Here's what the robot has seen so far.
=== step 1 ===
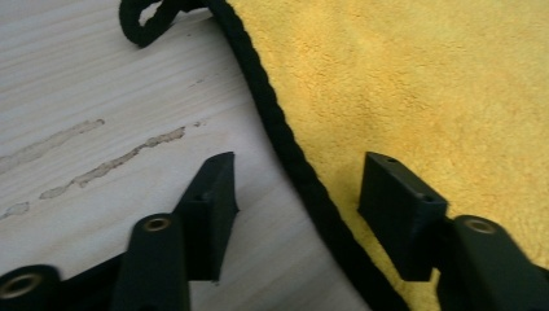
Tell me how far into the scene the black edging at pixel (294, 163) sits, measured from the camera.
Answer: 116 millimetres or so.
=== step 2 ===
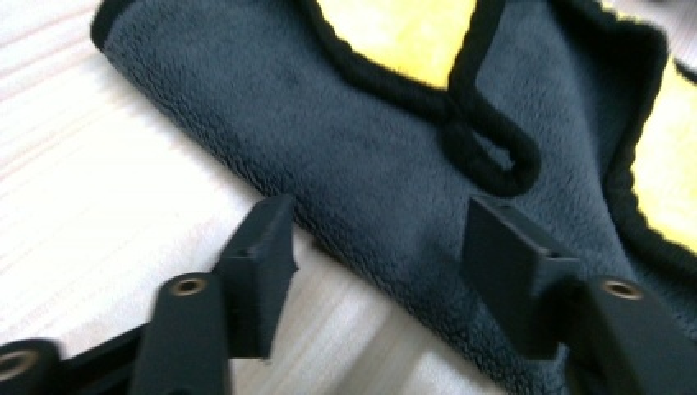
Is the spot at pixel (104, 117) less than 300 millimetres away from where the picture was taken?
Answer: Yes
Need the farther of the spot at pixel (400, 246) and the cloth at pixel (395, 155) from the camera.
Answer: That would be the cloth at pixel (395, 155).
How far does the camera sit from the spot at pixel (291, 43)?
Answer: Maybe 148 millimetres.
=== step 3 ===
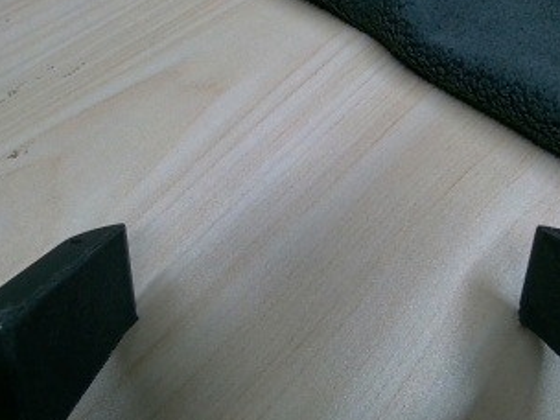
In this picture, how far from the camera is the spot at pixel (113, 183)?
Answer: About 114 millimetres.
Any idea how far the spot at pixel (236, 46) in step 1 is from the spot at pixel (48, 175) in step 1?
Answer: About 101 millimetres, straight-line.
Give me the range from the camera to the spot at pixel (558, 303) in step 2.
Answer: The camera is 69 millimetres from the spot at pixel (558, 303) in step 2.
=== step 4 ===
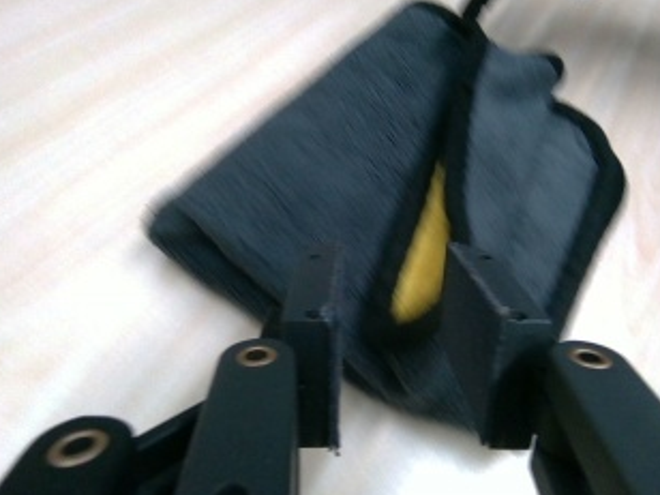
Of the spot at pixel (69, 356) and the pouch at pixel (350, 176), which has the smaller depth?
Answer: The spot at pixel (69, 356) is closer to the camera.
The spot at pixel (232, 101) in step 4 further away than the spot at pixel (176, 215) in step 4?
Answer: Yes
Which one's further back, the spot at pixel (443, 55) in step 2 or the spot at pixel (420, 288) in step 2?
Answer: The spot at pixel (443, 55) in step 2 is the farther one.
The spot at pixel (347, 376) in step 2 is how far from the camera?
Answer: Roughly 102 millimetres.
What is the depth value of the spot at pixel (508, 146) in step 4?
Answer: I'd say 198 millimetres.
